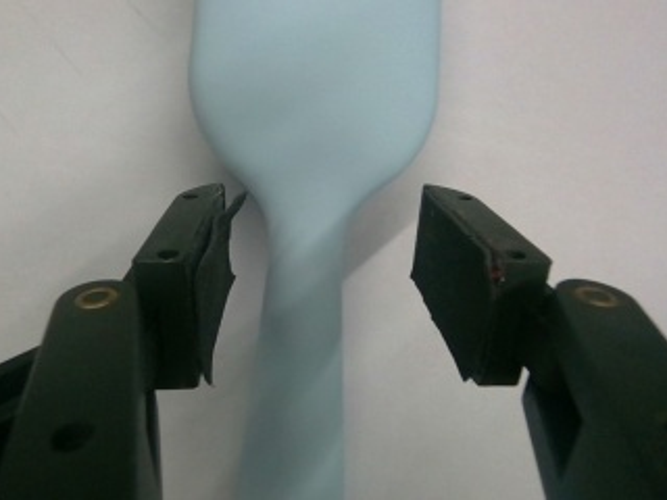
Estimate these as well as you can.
From where this photo was taken, how far away is the spot at (634, 215)?
Answer: It's about 17.4 centimetres away.
From where this photo was taken, how far away is the spot at (280, 128)?
Answer: It's about 10.8 centimetres away.
From where this photo was taken, how far away is the spot at (574, 257)?
Answer: It's about 16.7 centimetres away.
